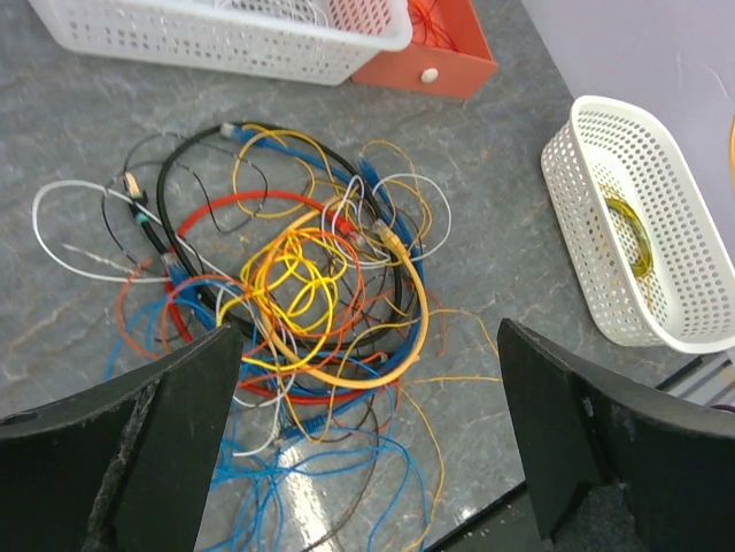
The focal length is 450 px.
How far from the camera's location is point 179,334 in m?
0.36

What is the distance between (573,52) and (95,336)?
0.84 meters

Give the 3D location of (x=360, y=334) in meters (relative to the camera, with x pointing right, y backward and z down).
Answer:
(-0.013, -0.424, 0.053)

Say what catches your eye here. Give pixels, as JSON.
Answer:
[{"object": "cables", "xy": [310, 288]}]

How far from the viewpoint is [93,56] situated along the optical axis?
404mm

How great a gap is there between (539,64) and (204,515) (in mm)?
782

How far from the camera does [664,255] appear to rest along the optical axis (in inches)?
26.63

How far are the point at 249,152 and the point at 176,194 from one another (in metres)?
0.09

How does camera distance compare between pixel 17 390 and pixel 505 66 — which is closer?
pixel 17 390

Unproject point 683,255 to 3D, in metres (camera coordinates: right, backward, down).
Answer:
(0.456, -0.656, -0.032)

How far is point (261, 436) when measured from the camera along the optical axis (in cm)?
35.6

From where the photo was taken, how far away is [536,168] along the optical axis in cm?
64.1

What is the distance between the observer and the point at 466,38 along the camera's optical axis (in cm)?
61.1

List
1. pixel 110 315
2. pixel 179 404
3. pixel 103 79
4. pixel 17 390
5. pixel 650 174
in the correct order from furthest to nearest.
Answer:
pixel 650 174 → pixel 103 79 → pixel 110 315 → pixel 17 390 → pixel 179 404

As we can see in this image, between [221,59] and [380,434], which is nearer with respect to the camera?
[380,434]

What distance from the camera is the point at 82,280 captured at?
1.115ft

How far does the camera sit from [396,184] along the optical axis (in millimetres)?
511

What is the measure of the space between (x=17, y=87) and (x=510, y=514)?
1.893 ft
